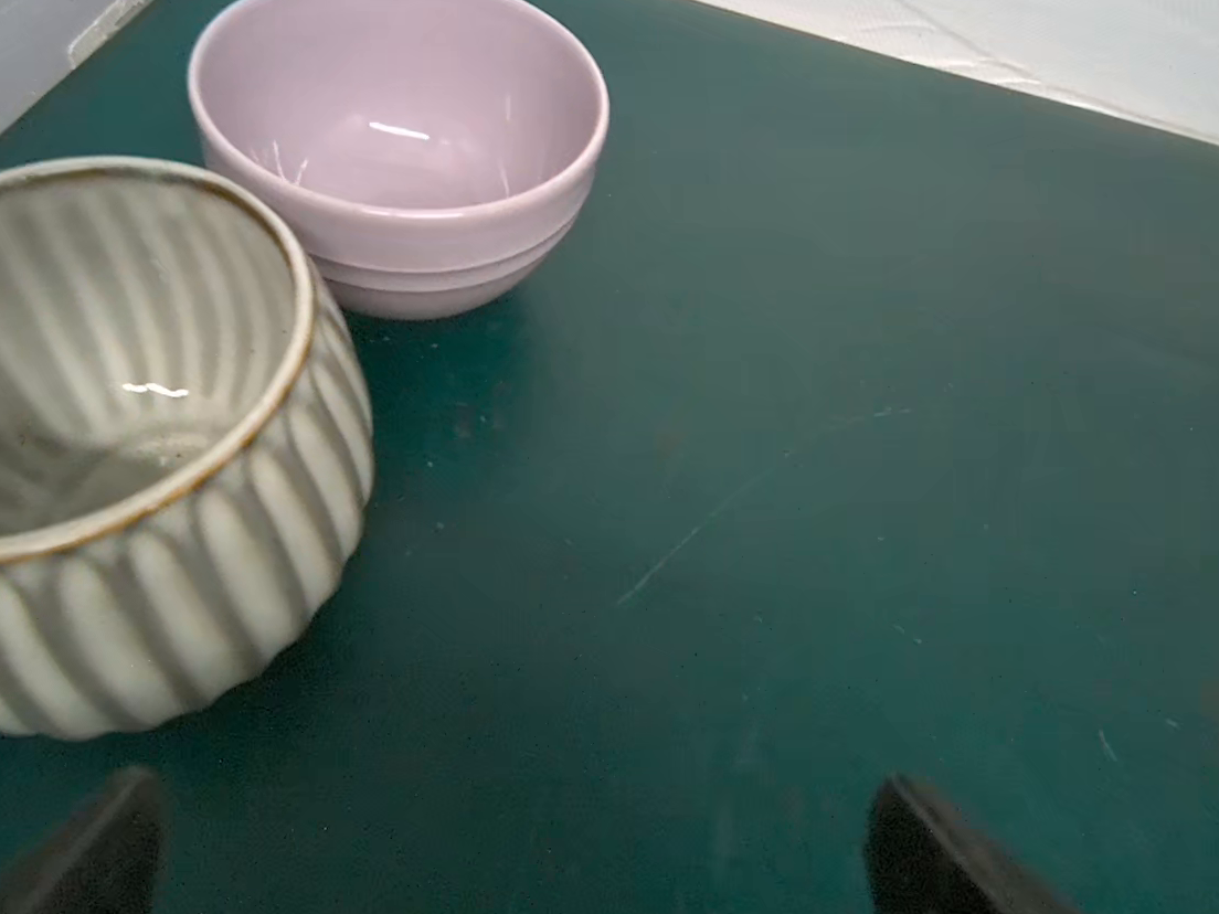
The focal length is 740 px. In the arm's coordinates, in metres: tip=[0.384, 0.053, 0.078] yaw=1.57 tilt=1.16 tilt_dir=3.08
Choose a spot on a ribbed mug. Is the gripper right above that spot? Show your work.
Ribbed mug: at (66, 460)
Spot straight below the gripper: (480, 901)
Gap right in the image ~ -0.101 m
Gap up in the image ~ 0.080 m
Image right, in the arm's axes = (cos(yaw), sin(yaw)) = (cos(1.57), sin(1.57)) = (0.001, 1.000)
Image up, in the arm's axes = (-sin(yaw), cos(yaw)) = (-1.000, 0.001)
Move = gap right * image right + gap up * image up = -0.101 * (0.001, 1.000) + 0.080 * (-1.000, 0.001) = (-0.080, -0.101) m
Goal = tip + move = (0.384, 0.053) + (-0.080, -0.101) = (0.304, -0.048) m
Length of the move = sqrt((-0.080)**2 + (-0.101)**2) = 0.129 m
Lined up (within 0.02 m)? 0.129 >= 0.02, so no
